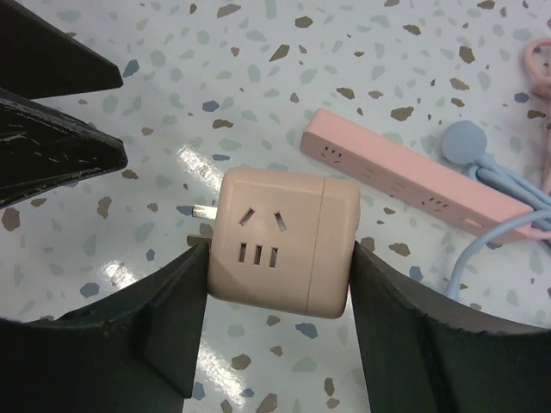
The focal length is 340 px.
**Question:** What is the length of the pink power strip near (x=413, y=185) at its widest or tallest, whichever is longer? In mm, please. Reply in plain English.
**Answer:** Along its longest axis, the pink power strip near (x=413, y=185) measures 174 mm.

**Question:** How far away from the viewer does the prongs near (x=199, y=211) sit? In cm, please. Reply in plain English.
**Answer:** Measured from the camera, the prongs near (x=199, y=211) is 30.0 cm away.

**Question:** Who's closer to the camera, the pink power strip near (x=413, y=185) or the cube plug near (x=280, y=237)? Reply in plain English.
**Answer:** Checking the pink power strip near (x=413, y=185) against the cube plug near (x=280, y=237), the one with less depth is the cube plug.

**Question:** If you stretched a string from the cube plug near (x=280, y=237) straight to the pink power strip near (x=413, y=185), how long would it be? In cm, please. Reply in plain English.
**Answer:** A straight line from the cube plug near (x=280, y=237) to the pink power strip near (x=413, y=185) would be 18.4 cm long.

